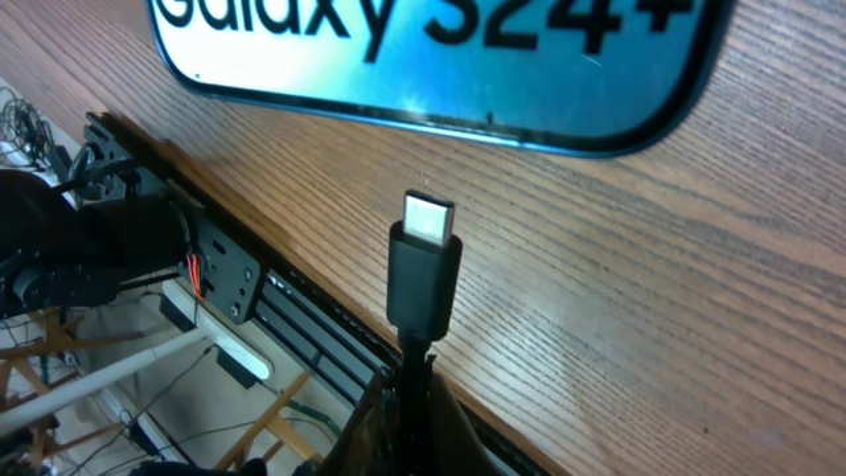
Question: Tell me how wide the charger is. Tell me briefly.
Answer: 14 mm or so.

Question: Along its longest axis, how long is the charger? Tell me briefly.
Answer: About 29 mm.

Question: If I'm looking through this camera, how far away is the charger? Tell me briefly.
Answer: It's roughly 86 mm from the lens.

